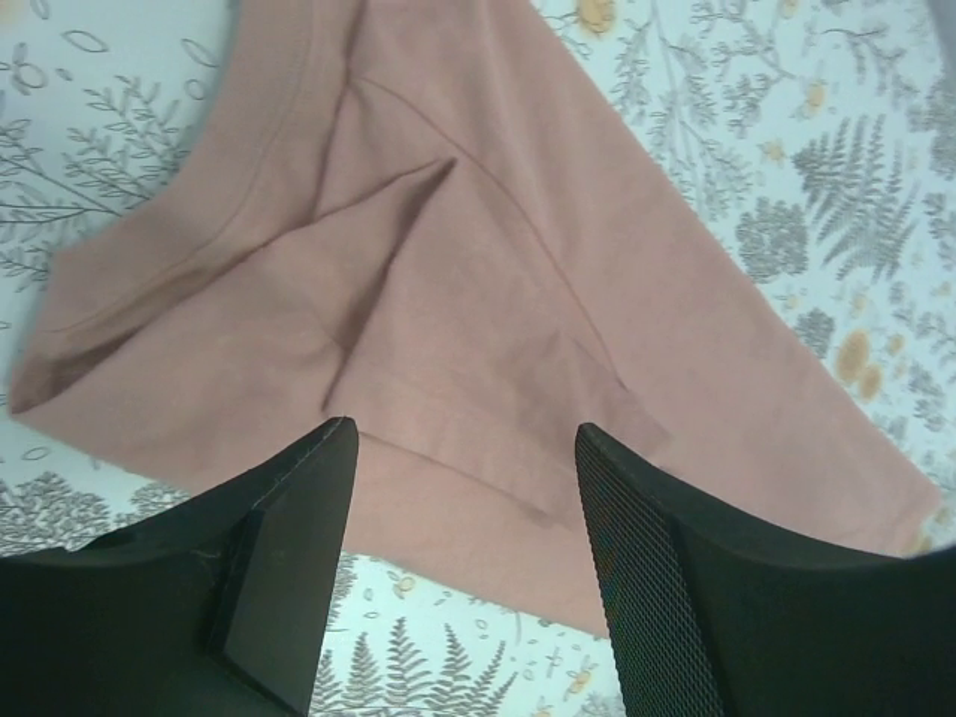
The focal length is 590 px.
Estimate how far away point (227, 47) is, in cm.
19.4
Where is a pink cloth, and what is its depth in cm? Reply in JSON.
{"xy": [413, 235], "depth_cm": 23.3}
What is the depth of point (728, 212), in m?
0.326
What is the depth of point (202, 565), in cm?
6.7
